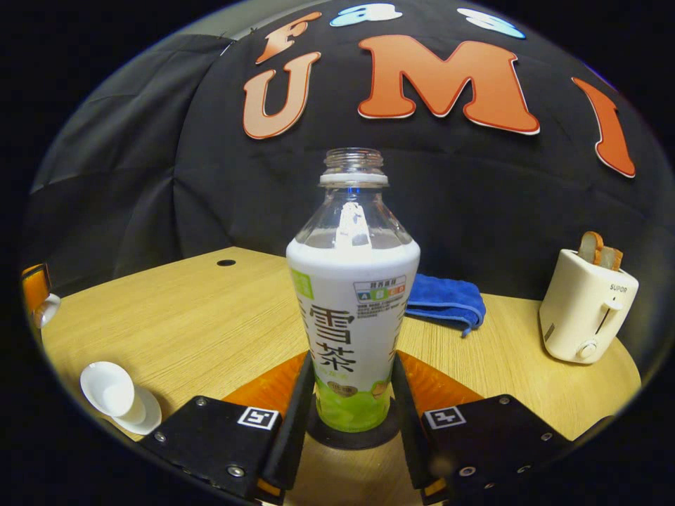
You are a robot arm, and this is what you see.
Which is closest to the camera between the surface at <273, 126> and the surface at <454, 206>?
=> the surface at <454, 206>
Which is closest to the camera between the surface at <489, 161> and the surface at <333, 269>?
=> the surface at <333, 269>
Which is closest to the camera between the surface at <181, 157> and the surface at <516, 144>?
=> the surface at <516, 144>
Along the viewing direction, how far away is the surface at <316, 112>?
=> approx. 0.409 m
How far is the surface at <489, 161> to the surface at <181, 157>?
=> approx. 0.995 m
